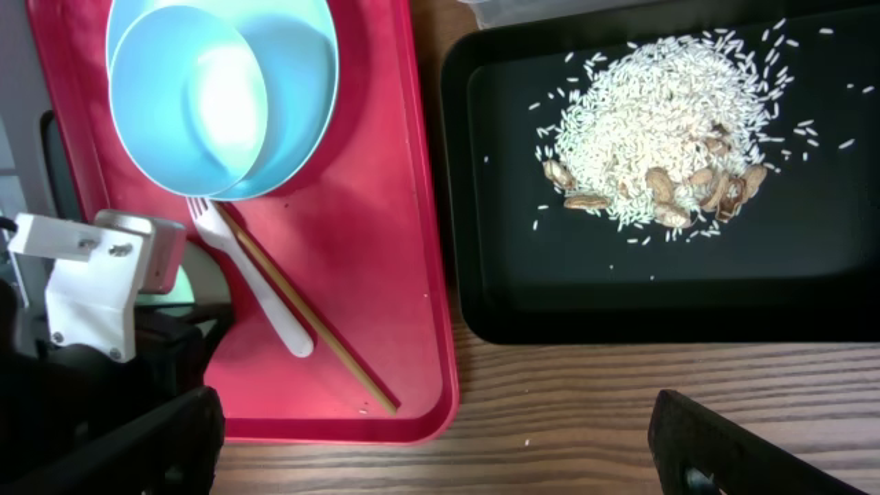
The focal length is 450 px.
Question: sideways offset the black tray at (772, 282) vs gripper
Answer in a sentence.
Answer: To line the gripper up with the black tray at (772, 282), it needs to move 0.205 meters to the right.

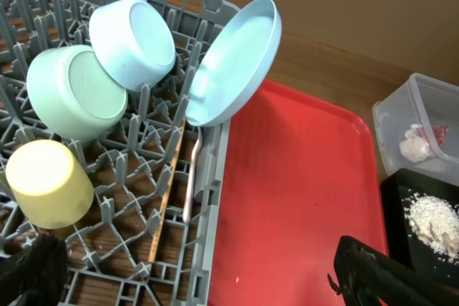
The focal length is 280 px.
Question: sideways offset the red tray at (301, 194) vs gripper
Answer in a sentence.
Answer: To line the gripper up with the red tray at (301, 194), it needs to move 0.162 meters to the right.

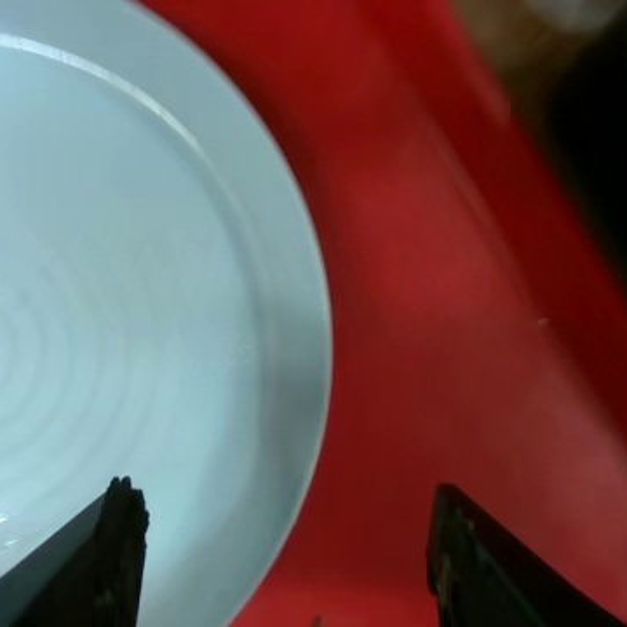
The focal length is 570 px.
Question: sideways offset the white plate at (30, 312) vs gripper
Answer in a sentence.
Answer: To line the gripper up with the white plate at (30, 312), it needs to move 0.064 meters to the left.

